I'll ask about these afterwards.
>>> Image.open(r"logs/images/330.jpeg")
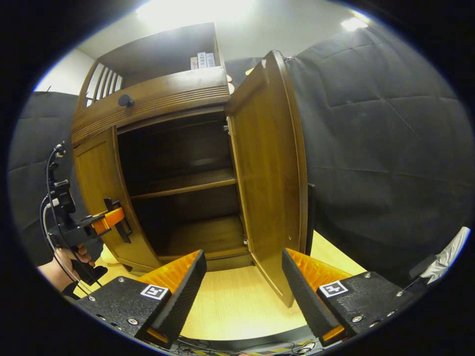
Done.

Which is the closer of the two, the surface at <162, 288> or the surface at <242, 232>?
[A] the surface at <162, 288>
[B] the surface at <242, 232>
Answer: A
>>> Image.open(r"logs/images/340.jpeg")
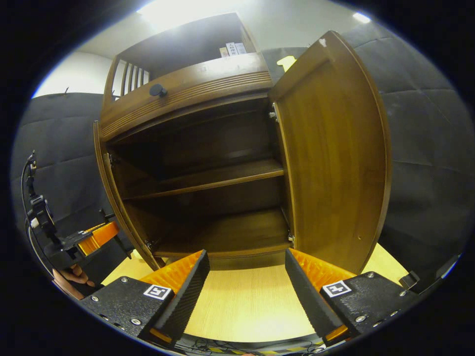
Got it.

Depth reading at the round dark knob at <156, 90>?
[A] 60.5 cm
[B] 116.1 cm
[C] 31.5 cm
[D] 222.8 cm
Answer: C
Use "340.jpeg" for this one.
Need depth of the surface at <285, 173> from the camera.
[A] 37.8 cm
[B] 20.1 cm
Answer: A
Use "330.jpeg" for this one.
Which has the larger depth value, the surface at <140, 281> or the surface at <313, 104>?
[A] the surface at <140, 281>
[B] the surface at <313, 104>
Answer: B
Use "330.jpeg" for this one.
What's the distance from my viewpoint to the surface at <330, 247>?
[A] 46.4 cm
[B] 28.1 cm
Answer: A
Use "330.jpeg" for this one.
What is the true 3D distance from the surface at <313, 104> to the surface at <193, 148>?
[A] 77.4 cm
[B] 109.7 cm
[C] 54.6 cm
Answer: A
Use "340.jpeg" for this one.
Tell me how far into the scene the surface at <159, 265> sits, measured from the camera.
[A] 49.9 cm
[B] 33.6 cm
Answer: A
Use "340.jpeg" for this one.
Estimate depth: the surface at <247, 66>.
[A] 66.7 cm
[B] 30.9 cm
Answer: B
